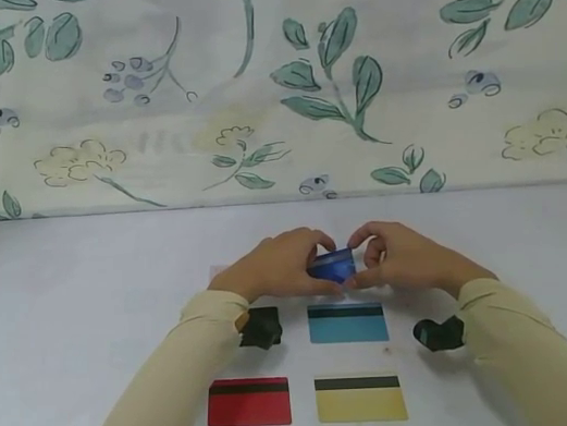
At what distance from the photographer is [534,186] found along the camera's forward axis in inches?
29.87

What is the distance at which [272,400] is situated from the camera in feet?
1.88

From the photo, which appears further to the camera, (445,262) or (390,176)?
(390,176)

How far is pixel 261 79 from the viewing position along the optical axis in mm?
606

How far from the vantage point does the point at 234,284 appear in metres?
0.56

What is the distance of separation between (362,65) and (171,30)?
0.735 feet

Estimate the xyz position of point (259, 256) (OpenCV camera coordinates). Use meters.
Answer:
(-0.028, 0.053, 0.590)

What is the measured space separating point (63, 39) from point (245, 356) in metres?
0.43

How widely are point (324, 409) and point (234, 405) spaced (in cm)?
9.1

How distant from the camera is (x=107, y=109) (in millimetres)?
627

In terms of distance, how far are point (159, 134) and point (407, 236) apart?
33.3cm

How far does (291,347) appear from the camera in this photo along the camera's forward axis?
0.61 m

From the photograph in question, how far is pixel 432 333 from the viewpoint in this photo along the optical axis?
0.56 meters

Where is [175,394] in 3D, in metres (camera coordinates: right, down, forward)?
(-0.090, 0.167, 0.448)

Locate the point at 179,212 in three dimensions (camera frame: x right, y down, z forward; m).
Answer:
(-0.154, 0.000, 0.774)

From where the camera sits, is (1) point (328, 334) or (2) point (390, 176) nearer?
(1) point (328, 334)

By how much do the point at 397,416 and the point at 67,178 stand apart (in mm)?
518

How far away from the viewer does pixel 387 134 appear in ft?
2.28

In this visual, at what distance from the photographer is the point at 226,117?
2.110 feet

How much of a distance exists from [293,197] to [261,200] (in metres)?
0.05
